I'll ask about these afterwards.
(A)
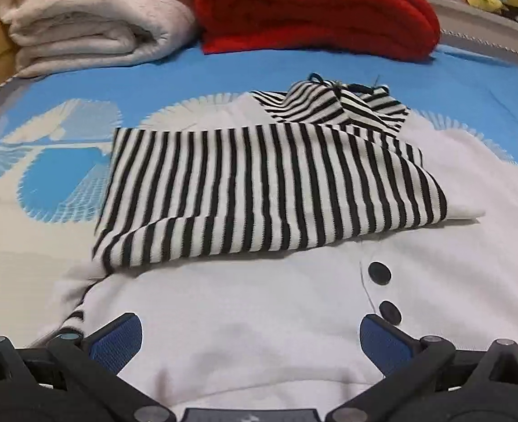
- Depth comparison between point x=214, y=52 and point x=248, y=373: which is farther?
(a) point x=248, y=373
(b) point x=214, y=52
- (b) point x=214, y=52
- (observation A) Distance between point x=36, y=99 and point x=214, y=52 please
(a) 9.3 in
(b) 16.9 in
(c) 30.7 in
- (b) 16.9 in
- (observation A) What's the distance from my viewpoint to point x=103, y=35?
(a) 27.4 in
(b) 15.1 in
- (a) 27.4 in
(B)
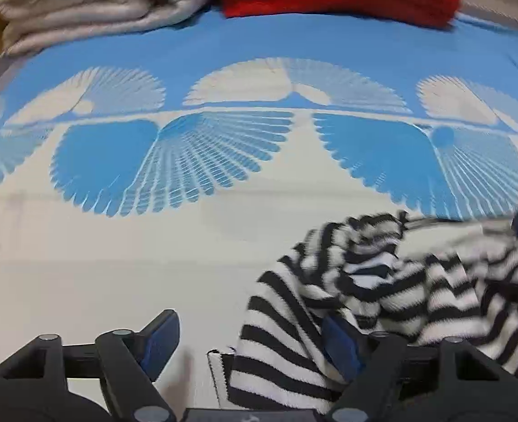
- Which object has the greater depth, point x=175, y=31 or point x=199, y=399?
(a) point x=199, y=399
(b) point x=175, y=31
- (b) point x=175, y=31
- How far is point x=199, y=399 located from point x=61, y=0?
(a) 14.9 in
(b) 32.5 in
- (b) 32.5 in
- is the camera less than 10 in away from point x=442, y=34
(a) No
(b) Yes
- (a) No
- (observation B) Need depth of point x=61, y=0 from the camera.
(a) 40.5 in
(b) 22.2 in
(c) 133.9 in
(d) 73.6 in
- (b) 22.2 in
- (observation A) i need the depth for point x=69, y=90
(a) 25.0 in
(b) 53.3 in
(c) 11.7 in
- (a) 25.0 in
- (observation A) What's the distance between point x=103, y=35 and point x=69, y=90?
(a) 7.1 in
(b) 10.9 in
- (a) 7.1 in
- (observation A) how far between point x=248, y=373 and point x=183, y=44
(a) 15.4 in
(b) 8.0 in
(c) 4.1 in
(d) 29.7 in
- (d) 29.7 in
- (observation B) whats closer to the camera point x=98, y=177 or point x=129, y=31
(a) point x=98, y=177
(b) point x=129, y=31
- (a) point x=98, y=177
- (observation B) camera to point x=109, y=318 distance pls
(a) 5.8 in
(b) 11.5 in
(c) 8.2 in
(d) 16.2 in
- (c) 8.2 in
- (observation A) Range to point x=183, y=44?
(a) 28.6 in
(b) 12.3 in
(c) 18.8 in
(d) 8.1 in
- (a) 28.6 in
